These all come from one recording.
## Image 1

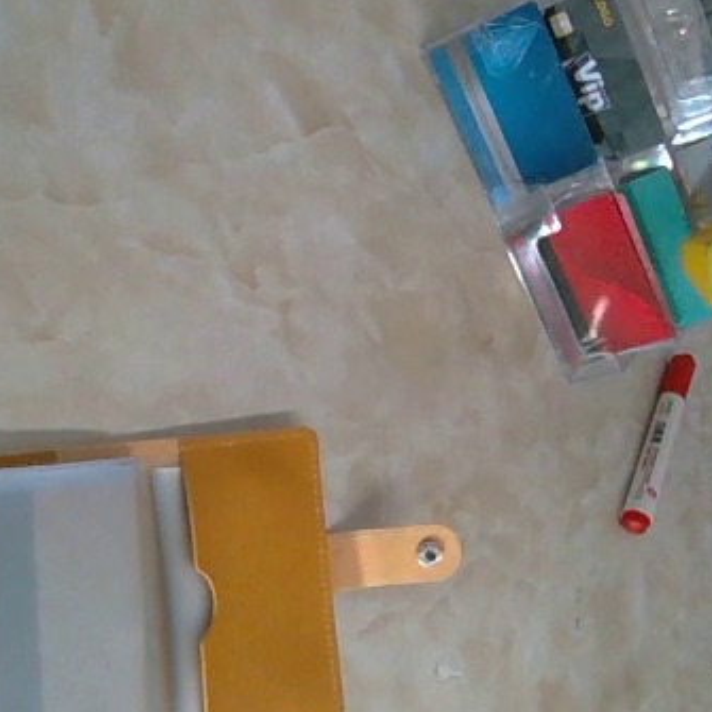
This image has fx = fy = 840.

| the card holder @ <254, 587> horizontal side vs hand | left |
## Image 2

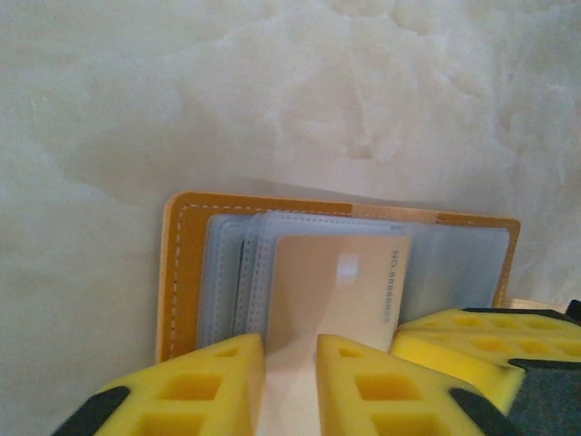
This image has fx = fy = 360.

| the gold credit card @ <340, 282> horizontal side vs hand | right |
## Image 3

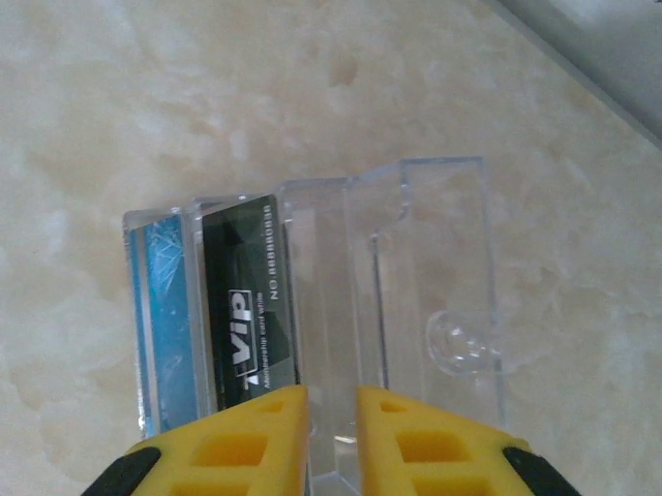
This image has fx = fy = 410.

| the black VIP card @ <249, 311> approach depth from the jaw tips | 0.04 meters |
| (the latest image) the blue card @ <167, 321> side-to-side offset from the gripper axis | 0.06 meters left |
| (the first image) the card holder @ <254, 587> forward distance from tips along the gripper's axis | 0.14 meters |
